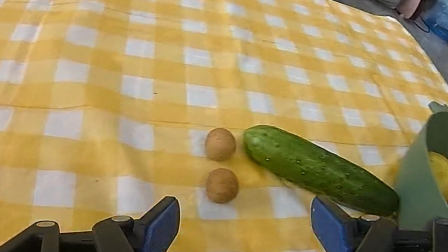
Suppose the image is cut down the middle and the two halves trade places. Would the part of the cloth at 59,53 then sit in the right-hand half?
Answer: yes
If this photo were mirrored left to right, would the part of the cloth at 59,53 end up on the left half?
Answer: no
